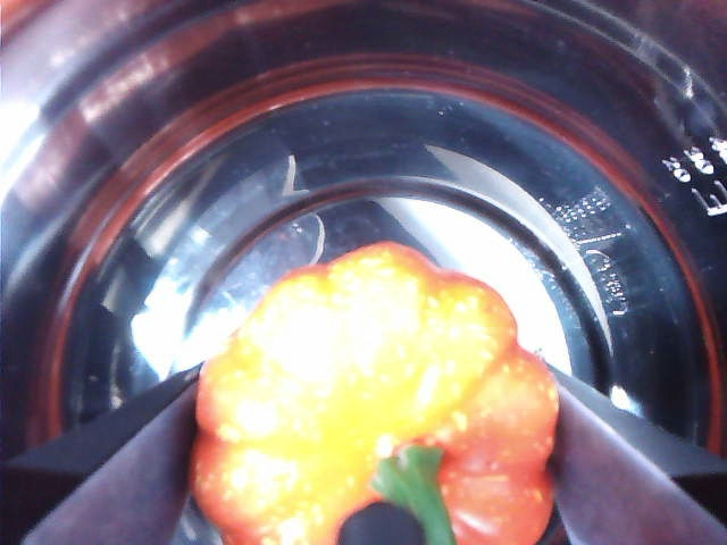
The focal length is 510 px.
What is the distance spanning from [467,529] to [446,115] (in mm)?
111

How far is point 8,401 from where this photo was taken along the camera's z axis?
0.12m

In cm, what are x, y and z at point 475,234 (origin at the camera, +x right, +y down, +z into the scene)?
(3.4, -1.2, 16.9)

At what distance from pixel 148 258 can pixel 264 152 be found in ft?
0.15

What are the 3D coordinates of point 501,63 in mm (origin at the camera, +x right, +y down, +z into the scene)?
(31, -51, 125)

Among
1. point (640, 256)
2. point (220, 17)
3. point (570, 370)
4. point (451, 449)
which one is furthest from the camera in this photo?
point (570, 370)

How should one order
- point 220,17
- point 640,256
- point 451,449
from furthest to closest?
1. point 640,256
2. point 220,17
3. point 451,449

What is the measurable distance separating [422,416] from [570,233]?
0.09 m

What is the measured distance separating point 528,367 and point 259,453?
5.0 cm

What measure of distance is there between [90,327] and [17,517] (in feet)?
0.29

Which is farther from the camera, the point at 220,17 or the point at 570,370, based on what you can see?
the point at 570,370

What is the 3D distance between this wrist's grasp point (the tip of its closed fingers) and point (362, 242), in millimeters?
47

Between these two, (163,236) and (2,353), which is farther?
(163,236)

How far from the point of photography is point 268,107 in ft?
0.46

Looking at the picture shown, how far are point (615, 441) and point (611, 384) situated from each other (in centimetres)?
8.5

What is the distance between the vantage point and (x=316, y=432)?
0.09m

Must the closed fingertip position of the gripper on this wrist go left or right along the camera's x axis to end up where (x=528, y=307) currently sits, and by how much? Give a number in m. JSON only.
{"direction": "right", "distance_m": 0.051}

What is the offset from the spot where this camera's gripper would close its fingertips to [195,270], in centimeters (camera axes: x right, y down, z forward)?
(-5.3, -2.6, 2.0)

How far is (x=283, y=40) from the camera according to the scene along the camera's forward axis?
0.12 meters

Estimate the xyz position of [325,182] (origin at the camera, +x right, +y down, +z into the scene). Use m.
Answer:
(-0.015, -0.028, 0.160)

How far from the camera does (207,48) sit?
0.12m

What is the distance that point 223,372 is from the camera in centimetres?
9.0

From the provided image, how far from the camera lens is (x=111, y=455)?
0.07 metres

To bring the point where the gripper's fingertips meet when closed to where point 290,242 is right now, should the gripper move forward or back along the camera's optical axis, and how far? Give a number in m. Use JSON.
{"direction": "forward", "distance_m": 0.030}

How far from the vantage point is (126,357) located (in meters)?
0.14

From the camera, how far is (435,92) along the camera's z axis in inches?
5.50

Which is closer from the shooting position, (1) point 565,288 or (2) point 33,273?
(2) point 33,273
